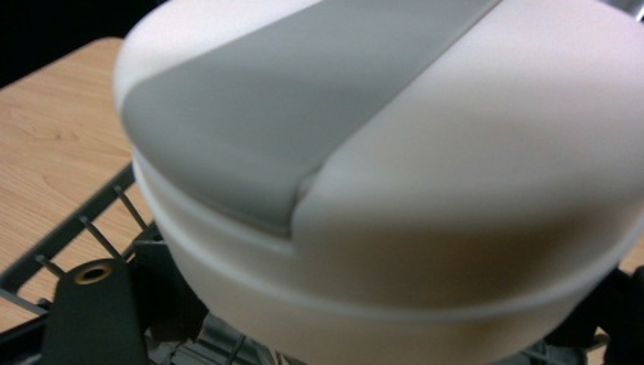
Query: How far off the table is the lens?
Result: 21.2 cm
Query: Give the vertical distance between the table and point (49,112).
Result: 0.0 cm
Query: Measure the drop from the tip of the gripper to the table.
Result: 12.5 cm
